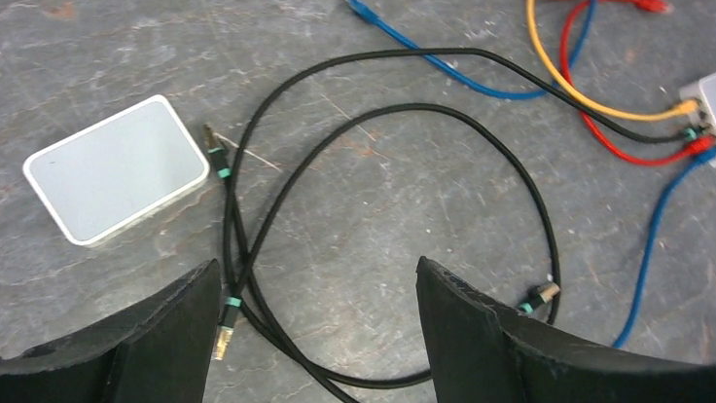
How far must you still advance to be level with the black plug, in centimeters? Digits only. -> 16.1
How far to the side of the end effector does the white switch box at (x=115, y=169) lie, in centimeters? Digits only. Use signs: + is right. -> -14.0
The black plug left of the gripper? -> yes
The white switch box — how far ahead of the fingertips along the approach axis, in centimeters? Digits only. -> 12.7
